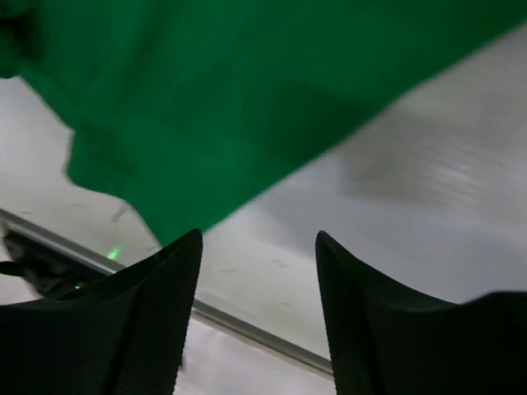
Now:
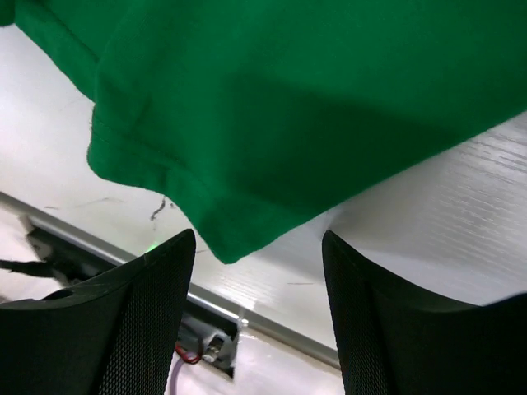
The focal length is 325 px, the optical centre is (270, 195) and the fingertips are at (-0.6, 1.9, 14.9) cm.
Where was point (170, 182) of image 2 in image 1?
[126, 189]
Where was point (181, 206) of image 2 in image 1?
[137, 208]
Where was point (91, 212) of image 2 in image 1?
[62, 217]
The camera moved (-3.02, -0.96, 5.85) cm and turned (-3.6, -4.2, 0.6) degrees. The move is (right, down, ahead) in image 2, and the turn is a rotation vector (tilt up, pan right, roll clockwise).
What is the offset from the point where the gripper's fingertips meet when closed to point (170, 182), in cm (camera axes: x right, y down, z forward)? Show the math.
Match in image 1: (126, 189)
Lens distortion: small, but the shift is too small to rely on once the turn is undone
Depth ≈ 14.8 cm
Right of the camera = (x − centre x) × depth ÷ focal length = (170 − 270) × 14.8 ÷ 325 = -4.6 cm
Down from the camera = (y − centre y) × depth ÷ focal length = (182 − 195) × 14.8 ÷ 325 = -0.6 cm
From the fingertips = (right, down, depth) − fingertips = (-4.6, -0.6, 14.8) − (-0.6, 1.9, 14.9) = (-4.0, -2.5, -0.1) cm
Between the fingers? no
